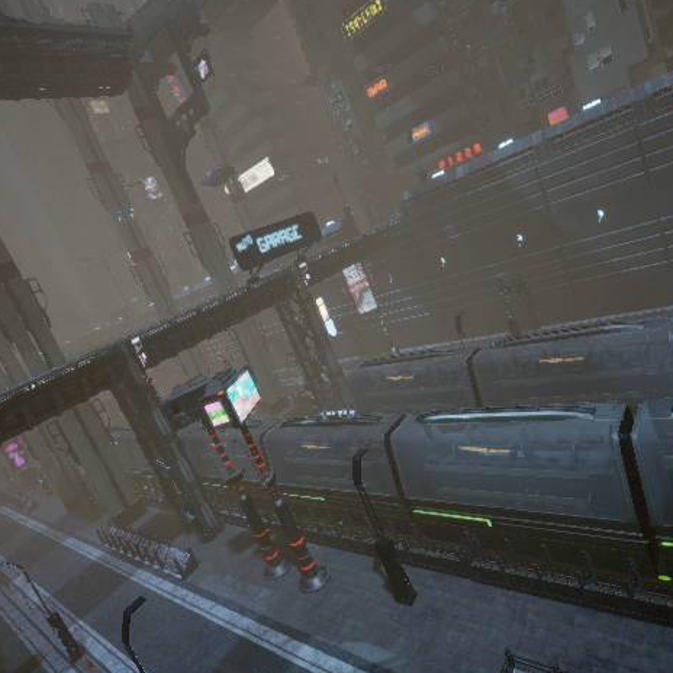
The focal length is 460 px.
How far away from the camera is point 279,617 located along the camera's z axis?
59.5ft

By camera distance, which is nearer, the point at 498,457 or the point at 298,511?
the point at 498,457

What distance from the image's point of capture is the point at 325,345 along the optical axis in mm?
34799

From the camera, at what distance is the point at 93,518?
35416 mm

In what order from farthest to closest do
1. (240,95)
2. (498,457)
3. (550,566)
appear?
(240,95) → (498,457) → (550,566)

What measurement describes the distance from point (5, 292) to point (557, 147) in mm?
37597

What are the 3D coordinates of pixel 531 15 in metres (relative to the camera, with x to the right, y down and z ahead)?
(17.70, -29.30, 43.40)

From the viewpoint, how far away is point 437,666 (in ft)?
45.5

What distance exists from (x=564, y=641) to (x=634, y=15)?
44159 millimetres

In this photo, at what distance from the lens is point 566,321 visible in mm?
36680

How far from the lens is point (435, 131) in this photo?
46.1 meters

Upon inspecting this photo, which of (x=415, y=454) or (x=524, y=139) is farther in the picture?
(x=524, y=139)

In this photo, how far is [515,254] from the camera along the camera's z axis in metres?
36.9

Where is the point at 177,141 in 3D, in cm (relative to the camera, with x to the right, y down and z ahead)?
(-1279, -1561, 3687)

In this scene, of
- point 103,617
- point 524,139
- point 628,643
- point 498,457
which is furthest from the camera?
point 524,139

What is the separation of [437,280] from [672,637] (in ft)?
104

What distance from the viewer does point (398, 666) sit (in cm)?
1433

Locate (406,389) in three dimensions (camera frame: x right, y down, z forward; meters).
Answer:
(3.84, 2.94, 25.82)

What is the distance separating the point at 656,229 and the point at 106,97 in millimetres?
81276

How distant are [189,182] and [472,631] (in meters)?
36.3

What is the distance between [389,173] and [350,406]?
31.3 m

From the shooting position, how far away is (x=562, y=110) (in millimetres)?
42080

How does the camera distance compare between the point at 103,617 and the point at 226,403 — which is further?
the point at 103,617
